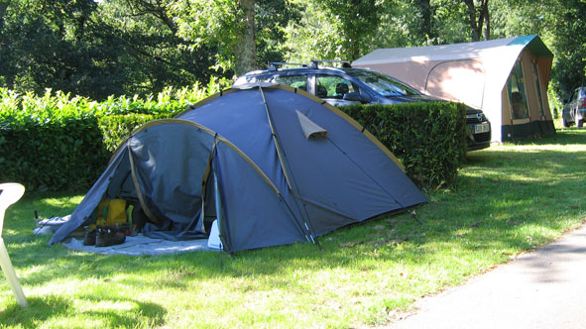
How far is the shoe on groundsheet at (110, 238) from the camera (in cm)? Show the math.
Endpoints: (95, 239), (126, 237)
True size ~ 33.2 cm
Size in pixels = sqrt((126 - 95)**2 + (239 - 237)**2) = 31 px
Focal length ~ 550 px
Distance from the camera = focal length * true size / size in pixels = 550 * 33.2 / 31 = 589.0 cm
